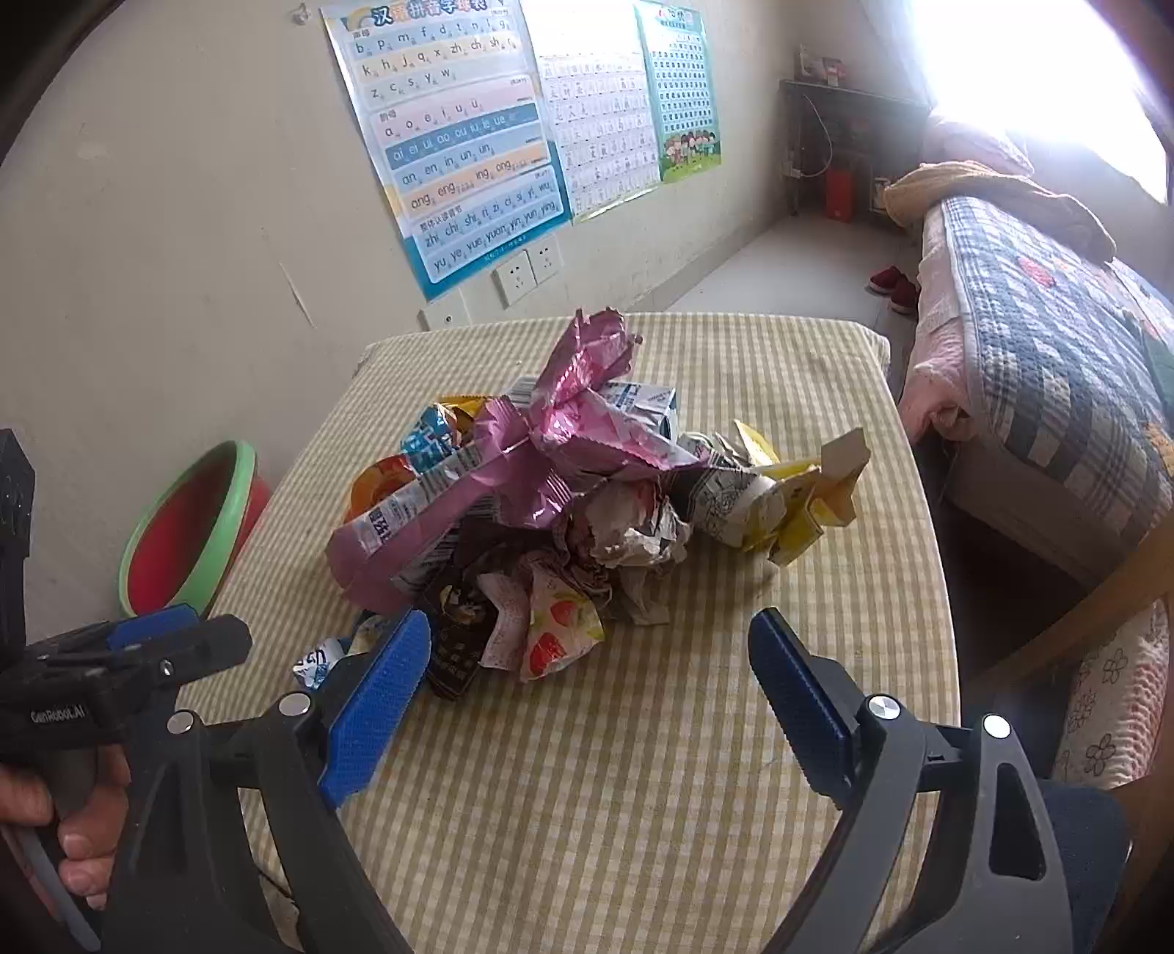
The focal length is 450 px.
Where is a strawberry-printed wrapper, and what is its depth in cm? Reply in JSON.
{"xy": [558, 624], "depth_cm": 20.6}
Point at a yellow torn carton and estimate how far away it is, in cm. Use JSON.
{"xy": [808, 500], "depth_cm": 18.0}
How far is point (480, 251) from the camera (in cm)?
73.2
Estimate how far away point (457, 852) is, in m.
0.165
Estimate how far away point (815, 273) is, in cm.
133.8
